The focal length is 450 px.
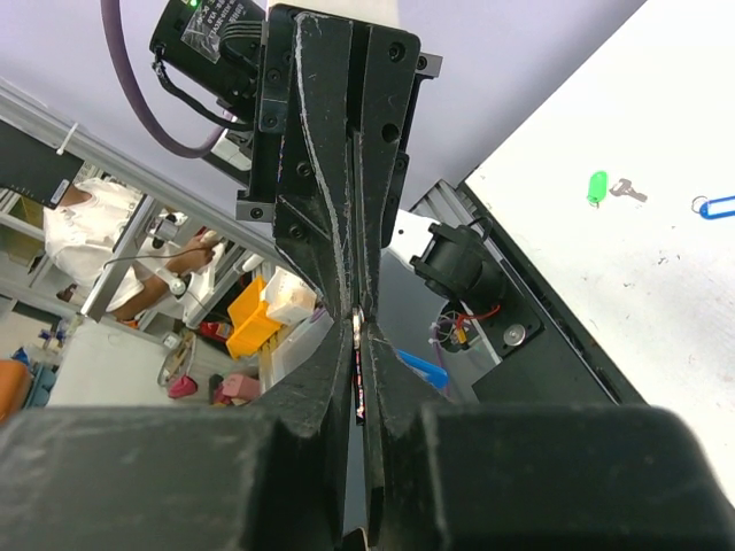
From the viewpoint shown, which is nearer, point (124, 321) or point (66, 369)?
point (66, 369)

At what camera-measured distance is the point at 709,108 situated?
0.527m

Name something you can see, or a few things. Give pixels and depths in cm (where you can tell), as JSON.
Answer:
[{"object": "white table", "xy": [643, 299], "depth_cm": 48.6}, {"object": "green tag", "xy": [596, 187], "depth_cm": 59.4}, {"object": "small key", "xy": [628, 191], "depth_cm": 55.6}, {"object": "thin silver key", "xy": [356, 327]}, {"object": "blue tag", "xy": [424, 370]}]

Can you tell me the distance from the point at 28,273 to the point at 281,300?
7.713 feet

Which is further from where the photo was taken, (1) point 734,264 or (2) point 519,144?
(2) point 519,144

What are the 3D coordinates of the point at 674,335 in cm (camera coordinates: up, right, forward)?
(-6.2, 31.0, 44.8)

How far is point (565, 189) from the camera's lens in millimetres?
630

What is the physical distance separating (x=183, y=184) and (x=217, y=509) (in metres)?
0.769

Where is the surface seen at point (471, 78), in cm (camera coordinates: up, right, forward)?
(32.1, 17.4, 73.8)

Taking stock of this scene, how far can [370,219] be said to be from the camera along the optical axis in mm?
168

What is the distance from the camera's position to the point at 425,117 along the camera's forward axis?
2.508ft

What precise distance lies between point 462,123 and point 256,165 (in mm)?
649

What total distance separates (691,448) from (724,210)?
0.563m

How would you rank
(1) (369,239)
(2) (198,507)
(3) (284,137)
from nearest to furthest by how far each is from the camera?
(2) (198,507) < (1) (369,239) < (3) (284,137)

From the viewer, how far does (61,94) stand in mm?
614

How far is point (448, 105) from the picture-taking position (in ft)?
2.487

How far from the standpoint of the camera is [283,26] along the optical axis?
17.5cm

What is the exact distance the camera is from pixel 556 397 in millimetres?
504
